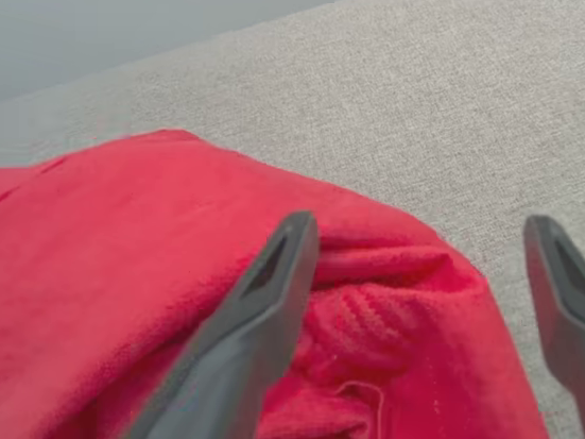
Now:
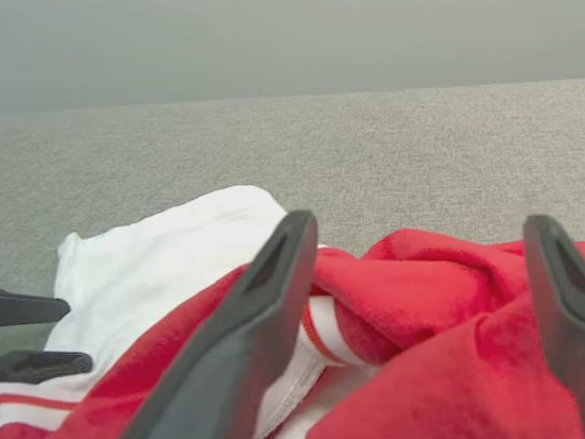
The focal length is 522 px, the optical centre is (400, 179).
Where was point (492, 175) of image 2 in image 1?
[268, 99]
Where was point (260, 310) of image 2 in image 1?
on the gripper
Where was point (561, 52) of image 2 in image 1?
out of view
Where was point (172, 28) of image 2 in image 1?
out of view
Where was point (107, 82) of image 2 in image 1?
out of view
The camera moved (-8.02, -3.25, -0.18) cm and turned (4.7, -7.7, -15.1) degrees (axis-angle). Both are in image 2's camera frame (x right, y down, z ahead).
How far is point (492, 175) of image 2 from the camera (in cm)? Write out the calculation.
Same point in image 1: (268, 99)
Lens distortion: small
With the camera's turn undone = (268, 99) rotated by (-4.7, 7.7, 15.1) degrees = (360, 122)
Shift in x = 360 − 492 = -132 px
Pixels from centre = 360 − 400 = -40 px
Depth = (focal length × move right − pixels from centre × move ahead) / shift = (522 × (-8.02) − (-40) × (-0.18)) / (-132) = (-4186.44 − 7.2) / (-132) = -4193.64 / (-132) = 31.8 cm
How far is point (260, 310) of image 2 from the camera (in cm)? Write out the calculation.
Same point in image 1: it moves with the camera, so can't triangulate
Estimated depth ≈ 8.2 cm
